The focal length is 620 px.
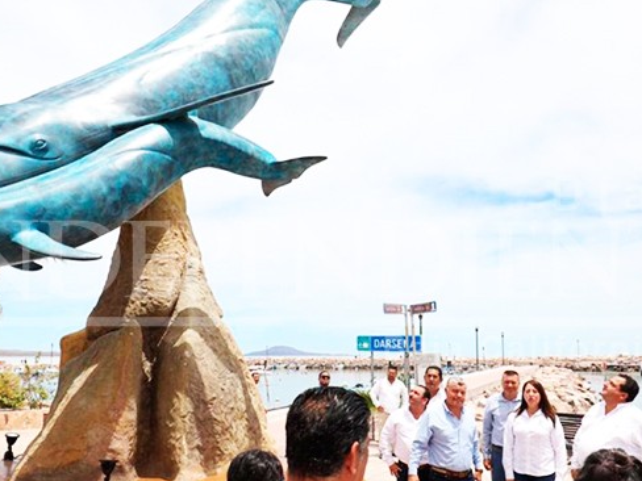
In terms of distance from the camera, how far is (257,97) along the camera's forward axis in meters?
5.83

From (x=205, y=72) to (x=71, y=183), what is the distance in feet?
5.45

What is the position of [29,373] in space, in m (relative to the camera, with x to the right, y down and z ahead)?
(-8.02, 3.67, 16.67)

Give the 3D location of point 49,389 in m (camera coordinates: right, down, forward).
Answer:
(-7.76, 4.25, 17.31)

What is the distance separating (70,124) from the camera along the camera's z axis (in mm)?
3849

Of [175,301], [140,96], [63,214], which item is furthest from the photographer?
[175,301]

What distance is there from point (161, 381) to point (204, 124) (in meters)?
2.05

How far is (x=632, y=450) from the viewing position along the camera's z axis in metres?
4.67

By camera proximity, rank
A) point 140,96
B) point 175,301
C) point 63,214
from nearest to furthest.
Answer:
point 63,214
point 140,96
point 175,301

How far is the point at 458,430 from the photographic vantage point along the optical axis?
225 inches

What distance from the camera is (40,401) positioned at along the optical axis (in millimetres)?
16606

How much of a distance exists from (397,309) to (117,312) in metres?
10.3

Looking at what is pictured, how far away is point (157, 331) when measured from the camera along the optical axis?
5173 millimetres

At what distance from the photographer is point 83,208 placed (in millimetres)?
3692

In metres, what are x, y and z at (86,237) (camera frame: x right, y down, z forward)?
(-1.47, -0.02, 3.83)

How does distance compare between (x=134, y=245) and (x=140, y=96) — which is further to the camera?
(x=134, y=245)

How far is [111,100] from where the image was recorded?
4144 mm

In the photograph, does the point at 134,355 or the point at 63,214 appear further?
the point at 134,355

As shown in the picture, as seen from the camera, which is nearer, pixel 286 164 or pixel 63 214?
pixel 63 214

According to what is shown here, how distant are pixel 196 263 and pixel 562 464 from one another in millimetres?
3721

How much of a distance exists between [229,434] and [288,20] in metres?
3.88

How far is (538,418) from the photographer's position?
5.71 m

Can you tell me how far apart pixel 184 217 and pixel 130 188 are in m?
1.66
